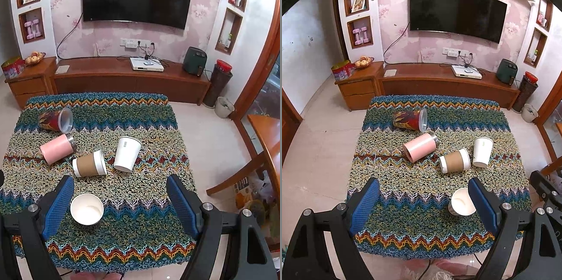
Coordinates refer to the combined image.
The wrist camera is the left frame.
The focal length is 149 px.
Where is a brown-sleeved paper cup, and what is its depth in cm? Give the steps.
Location: (89, 164)
Opposite edges: (86, 154), (91, 176)
Apparent size = sqrt((91 - 86)^2 + (176 - 154)^2) = 23 px
Real size: about 5.9 cm
Distance from the camera = focal length * real size / apparent size = 149 * 5.9 / 23 = 38.2 cm
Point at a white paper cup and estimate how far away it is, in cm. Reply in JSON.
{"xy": [127, 153], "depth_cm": 39.6}
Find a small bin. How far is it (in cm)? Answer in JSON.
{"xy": [223, 106], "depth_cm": 144.3}
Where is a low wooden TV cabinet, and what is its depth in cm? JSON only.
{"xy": [131, 80], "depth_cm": 137.3}
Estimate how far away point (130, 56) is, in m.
1.538
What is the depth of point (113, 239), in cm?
30.8
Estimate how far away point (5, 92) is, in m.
1.693
